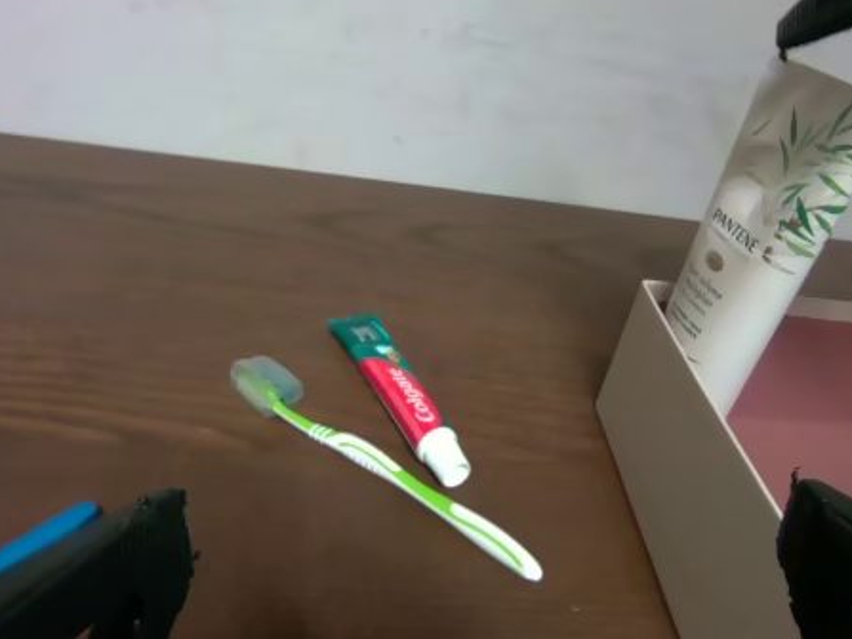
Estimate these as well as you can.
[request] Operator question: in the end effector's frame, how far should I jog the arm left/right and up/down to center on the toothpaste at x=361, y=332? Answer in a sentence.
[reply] Move the gripper 68 mm to the left and 112 mm down.
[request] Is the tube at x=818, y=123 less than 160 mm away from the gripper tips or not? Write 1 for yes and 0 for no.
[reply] 0
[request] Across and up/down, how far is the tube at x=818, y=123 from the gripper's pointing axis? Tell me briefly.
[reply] It's 133 mm to the right and 28 mm up.
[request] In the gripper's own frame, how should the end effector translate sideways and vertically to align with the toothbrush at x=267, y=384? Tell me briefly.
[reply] Shift 108 mm to the left and 112 mm down.
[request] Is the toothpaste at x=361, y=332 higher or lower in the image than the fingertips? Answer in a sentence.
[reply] The toothpaste at x=361, y=332 is higher in the image.
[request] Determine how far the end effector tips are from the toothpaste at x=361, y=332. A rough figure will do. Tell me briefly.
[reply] It measures 288 mm.
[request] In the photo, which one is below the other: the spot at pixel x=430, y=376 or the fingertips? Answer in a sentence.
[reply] In the photo, the fingertips are below the spot at pixel x=430, y=376.
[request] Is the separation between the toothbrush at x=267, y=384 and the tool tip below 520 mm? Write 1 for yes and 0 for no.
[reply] 1
